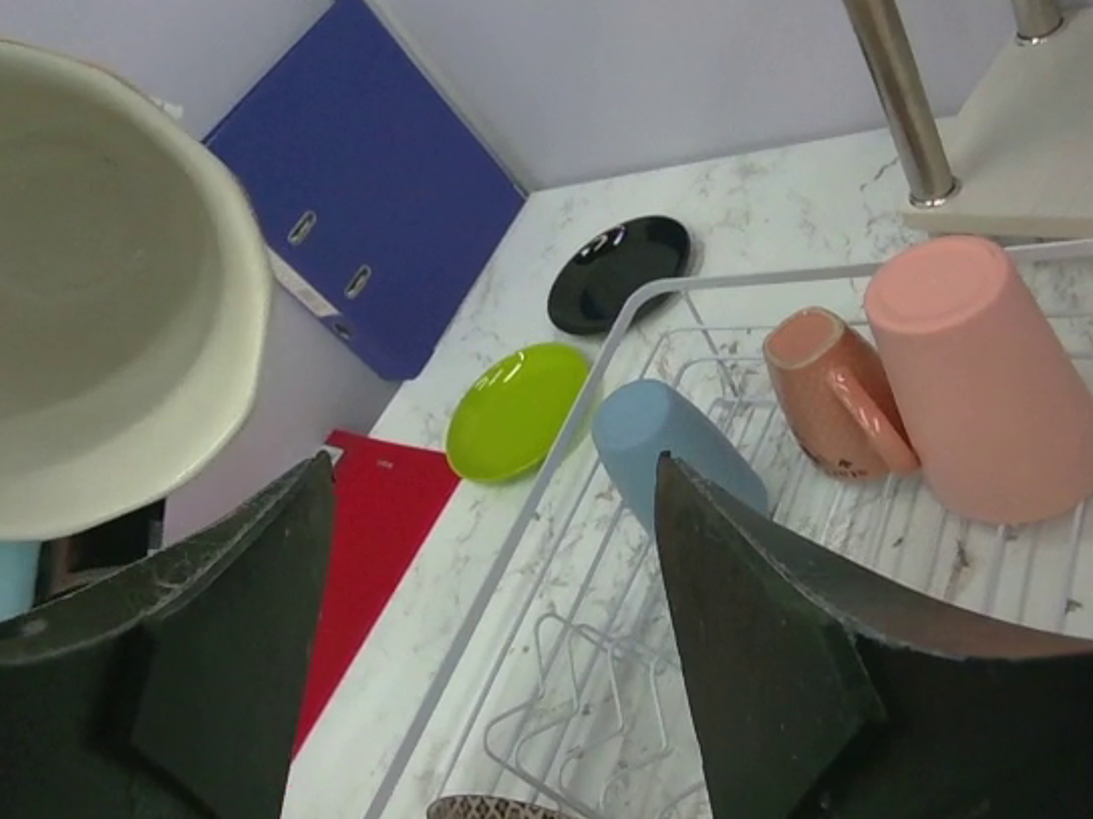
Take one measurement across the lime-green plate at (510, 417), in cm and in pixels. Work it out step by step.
True size ≈ 14.2 cm
Opposite edges: (478, 479), (546, 342)
Size in the image = √((546 − 478)² + (479 − 342)²) = 153 px
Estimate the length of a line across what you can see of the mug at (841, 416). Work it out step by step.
True size ≈ 10.0 cm
Opposite edges: (804, 311), (864, 478)
Size in the image = √((864 − 804)² + (478 − 311)²) = 177 px
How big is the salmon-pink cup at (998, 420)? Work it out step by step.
True size ≈ 14.7 cm
Opposite edges: (906, 253), (1052, 517)
Size in the image = √((1052 − 906)² + (517 − 253)²) = 302 px
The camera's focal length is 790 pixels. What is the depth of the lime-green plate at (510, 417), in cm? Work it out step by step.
Depth = focal length × true size ÷ size in the image = 790 × 14.2 ÷ 153 = 73.3 cm
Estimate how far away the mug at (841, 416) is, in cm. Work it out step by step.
Depth = focal length × true size ÷ size in the image = 790 × 10.0 ÷ 177 = 44.6 cm
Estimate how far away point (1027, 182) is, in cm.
46.1
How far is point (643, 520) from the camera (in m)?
0.470
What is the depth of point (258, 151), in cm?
74.6
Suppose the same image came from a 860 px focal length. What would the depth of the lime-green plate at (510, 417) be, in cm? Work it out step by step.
Depth = focal length × true size ÷ size in the image = 860 × 14.2 ÷ 153 = 79.8 cm
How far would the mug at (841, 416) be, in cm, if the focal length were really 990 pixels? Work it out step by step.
Depth = focal length × true size ÷ size in the image = 990 × 10.0 ÷ 177 = 55.9 cm
